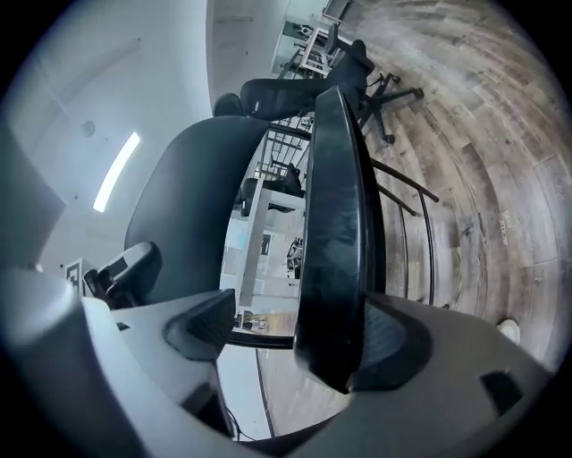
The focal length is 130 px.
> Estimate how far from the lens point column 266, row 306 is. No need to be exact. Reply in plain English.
That's 557 mm.
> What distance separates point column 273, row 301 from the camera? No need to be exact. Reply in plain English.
Maybe 573 mm.
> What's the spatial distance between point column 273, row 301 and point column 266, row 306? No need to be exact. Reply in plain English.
Roughly 39 mm in a straight line.
